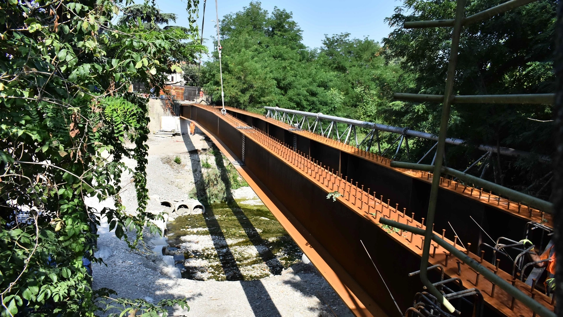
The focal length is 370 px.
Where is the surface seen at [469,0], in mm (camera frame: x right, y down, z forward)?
(5474, -4601, 10875)

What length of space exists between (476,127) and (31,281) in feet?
30.9

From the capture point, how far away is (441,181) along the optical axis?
22.1ft

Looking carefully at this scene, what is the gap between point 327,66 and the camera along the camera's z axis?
47.7 meters

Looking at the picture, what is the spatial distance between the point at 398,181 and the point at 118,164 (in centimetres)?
606

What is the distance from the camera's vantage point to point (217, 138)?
1833 cm

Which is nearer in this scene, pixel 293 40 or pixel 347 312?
pixel 347 312

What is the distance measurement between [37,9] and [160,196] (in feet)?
62.2

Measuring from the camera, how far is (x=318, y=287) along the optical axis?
35.1 feet

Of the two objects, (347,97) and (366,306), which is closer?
(366,306)

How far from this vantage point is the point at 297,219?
7.69 m

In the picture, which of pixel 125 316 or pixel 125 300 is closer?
pixel 125 300

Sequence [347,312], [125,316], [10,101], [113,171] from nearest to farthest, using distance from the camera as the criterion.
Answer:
1. [10,101]
2. [113,171]
3. [125,316]
4. [347,312]

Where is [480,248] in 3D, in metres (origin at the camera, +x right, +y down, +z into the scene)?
(2.98, 1.35, 5.59)

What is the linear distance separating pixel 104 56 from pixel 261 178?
7283mm

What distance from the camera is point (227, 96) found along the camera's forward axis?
109 ft

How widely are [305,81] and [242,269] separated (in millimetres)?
25751

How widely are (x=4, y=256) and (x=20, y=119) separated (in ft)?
3.20

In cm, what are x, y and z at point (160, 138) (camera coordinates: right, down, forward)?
(-1053, -170, 3238)

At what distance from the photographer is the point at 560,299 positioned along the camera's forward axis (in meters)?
0.56

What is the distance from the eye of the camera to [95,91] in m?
3.51

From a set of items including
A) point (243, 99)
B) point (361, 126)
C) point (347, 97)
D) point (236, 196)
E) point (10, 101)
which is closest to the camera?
point (10, 101)

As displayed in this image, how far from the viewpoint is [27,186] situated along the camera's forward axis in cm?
317
